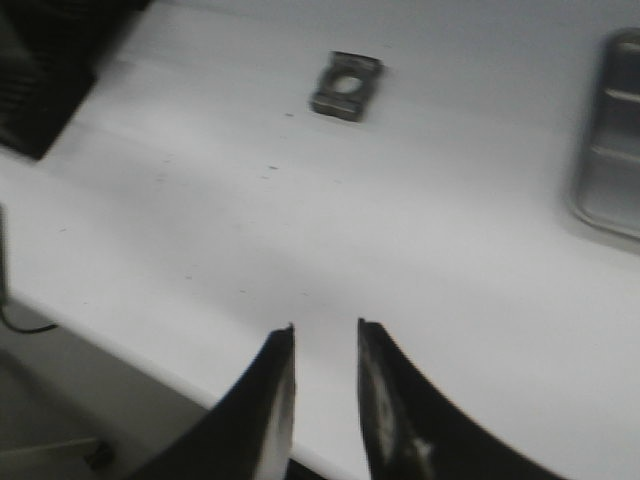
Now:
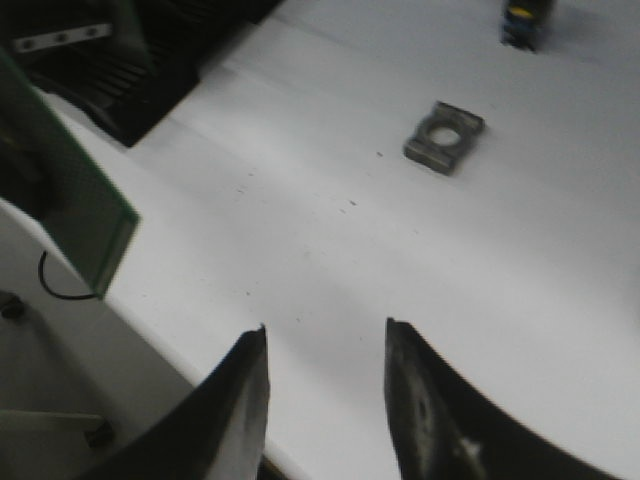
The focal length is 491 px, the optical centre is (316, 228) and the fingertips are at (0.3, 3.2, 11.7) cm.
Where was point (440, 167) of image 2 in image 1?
[347, 115]
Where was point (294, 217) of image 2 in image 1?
[219, 194]
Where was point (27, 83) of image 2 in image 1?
out of view
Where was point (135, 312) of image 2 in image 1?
[80, 321]
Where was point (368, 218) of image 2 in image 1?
[291, 179]
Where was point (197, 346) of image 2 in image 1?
[151, 340]
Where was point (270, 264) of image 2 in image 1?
[205, 245]
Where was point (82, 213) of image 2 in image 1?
out of view
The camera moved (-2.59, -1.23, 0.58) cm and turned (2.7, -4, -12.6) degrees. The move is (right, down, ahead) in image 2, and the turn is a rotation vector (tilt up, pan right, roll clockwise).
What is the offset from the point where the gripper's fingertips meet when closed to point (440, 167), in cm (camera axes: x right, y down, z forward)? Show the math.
In image 1: (347, 115)
Lens distortion: small
Without the rotation = (347, 115) rotated by (-2.7, 4, 12.6) degrees = (402, 151)
Shift in x = 402 - 440 = -38 px
Pixels from centre = 402 - 316 = 86 px
Depth = (focal length * move right - pixels from centre * move ahead) / shift = (491 * (-2.59) - 86 * 0.58) / (-38) = (-1271.69 - 49.88) / (-38) = -1321.57 / (-38) = 34.8 cm
Right of the camera = (x - centre x) * depth / focal length = (440 - 316) * 34.8 / 491 = 8.8 cm
Down from the camera = (y - centre y) * depth / focal length = (167 - 228) * 34.8 / 491 = -4.3 cm
From the fingertips = (right, down, depth) - fingertips = (8.8, -4.3, 34.8) - (0.3, 3.2, 11.7) = (8.5, -7.5, 23.1) cm
Between the fingers? no
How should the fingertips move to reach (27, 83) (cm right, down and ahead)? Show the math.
In image 1: out of view, so can't triangulate
Depth by eye ≈ 14.5 cm
Right of the camera ≈ -8.4 cm
Down from the camera ≈ -4.2 cm
From the fingertips = (right, down, depth) - fingertips = (-8.4, -4.2, 14.5) - (0.3, 3.2, 11.7) = (-8.7, -7.4, 2.8) cm
Between the fingers? no
